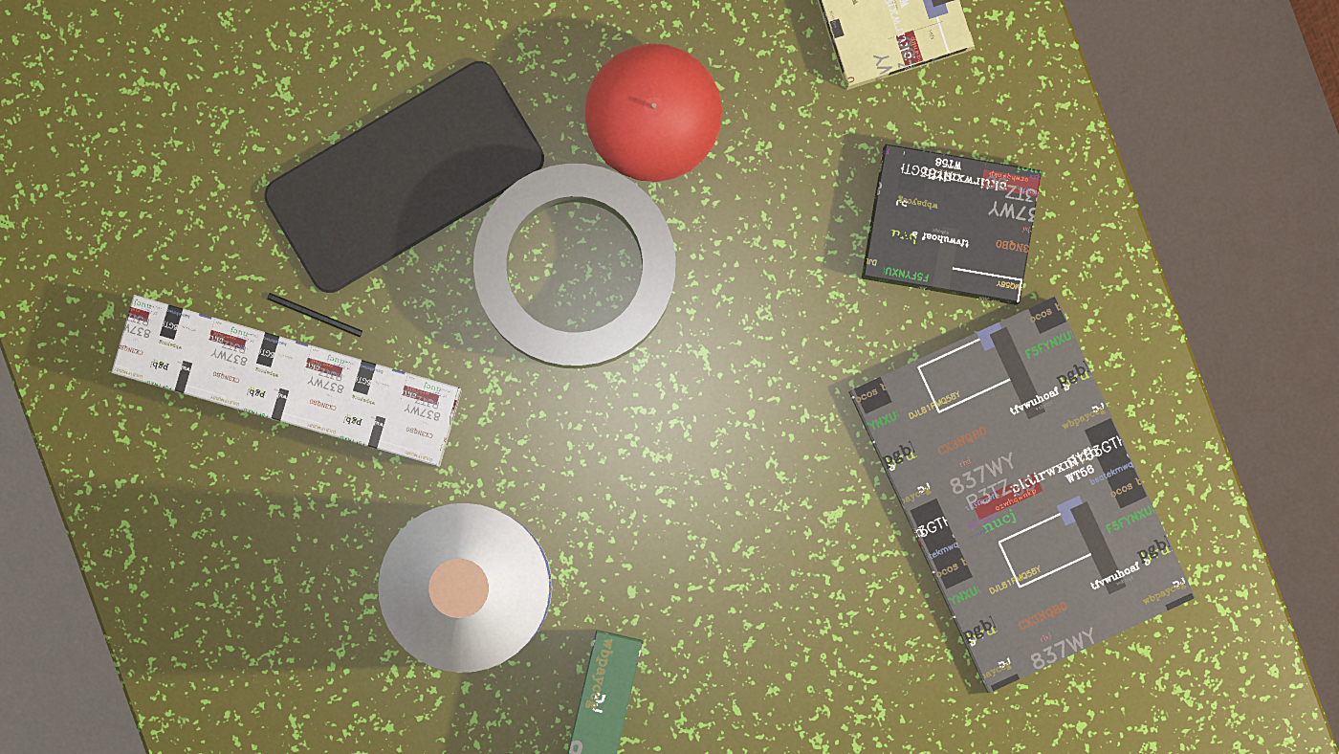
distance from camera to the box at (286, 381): 2.91 metres
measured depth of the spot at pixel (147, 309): 2.92 metres
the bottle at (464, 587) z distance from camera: 2.64 metres
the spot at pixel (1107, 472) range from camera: 2.94 metres
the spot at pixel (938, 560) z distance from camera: 2.94 metres
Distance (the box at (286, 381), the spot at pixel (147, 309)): 0.09 metres
